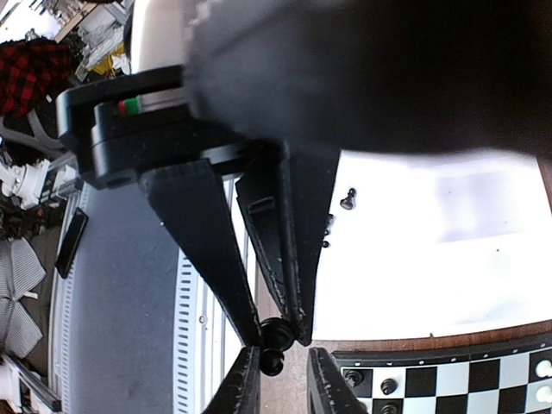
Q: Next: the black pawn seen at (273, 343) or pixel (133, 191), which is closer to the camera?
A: the black pawn seen at (273, 343)
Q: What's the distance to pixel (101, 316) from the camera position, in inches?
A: about 17.3in
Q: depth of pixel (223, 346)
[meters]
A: about 0.333m
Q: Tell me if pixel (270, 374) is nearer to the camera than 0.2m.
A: yes
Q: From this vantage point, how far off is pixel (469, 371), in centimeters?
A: about 20.4cm
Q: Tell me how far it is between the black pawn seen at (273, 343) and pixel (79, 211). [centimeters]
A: about 65.0cm
